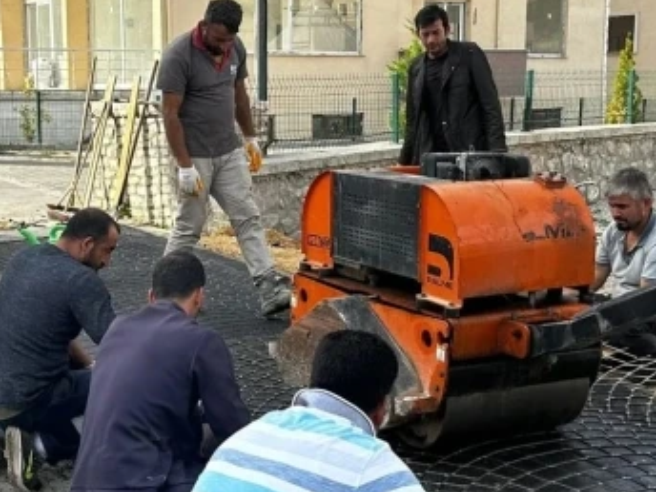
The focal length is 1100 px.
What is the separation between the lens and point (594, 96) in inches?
1079

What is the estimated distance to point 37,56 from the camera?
24.4 m

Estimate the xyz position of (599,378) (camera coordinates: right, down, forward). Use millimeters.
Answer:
(1367, 671, 5740)

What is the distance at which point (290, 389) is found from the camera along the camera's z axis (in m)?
5.13

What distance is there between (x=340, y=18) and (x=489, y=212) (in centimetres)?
2019

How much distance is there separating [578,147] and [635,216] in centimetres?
1125

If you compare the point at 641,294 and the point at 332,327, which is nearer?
the point at 641,294

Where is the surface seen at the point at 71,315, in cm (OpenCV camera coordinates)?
(-96, 26, 406)

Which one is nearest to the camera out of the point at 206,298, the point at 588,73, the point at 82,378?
the point at 82,378

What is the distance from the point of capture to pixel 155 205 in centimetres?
1047

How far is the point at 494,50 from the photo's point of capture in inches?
1030

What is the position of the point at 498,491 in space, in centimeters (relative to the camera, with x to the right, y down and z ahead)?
(62, 90, 412)

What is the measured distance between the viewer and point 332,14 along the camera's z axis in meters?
23.4

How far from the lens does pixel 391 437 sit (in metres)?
4.50

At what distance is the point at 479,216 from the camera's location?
3902mm

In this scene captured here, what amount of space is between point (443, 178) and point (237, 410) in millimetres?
1565

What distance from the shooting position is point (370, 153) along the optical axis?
1221cm

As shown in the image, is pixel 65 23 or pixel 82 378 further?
pixel 65 23

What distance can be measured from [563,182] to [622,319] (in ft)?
2.16

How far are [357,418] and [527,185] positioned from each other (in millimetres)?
1999

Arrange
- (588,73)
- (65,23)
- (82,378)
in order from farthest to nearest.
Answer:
(588,73) → (65,23) → (82,378)

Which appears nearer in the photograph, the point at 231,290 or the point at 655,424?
the point at 655,424

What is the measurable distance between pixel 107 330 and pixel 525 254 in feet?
4.90
